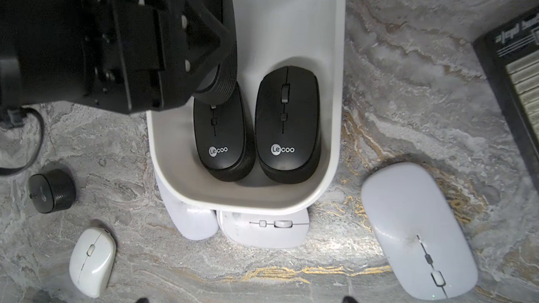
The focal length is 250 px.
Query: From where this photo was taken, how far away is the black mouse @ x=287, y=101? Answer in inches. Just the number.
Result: 8.4
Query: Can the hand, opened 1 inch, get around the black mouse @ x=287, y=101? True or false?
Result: False.
